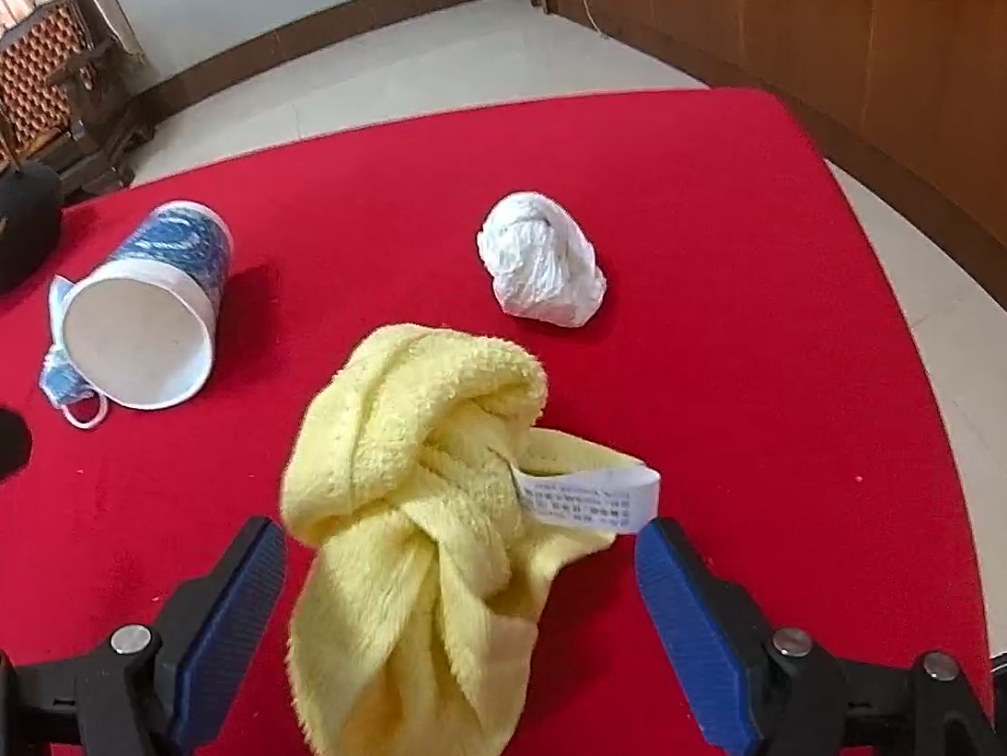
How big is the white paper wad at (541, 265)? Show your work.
Actual size ≈ 4.9 cm
Edges: (513, 194), (566, 328)
Apparent size = √((566 − 513)² + (328 − 194)²) = 144 px
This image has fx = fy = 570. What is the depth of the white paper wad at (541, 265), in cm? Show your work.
Depth = focal length × actual size ÷ apparent size = 570 × 4.9 ÷ 144 = 19.4 cm
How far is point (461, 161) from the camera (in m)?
0.29
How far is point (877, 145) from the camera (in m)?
0.78
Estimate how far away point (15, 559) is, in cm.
18.7
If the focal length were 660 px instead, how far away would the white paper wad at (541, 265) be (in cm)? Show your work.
Depth = focal length × actual size ÷ apparent size = 660 × 4.9 ÷ 144 = 22.5 cm
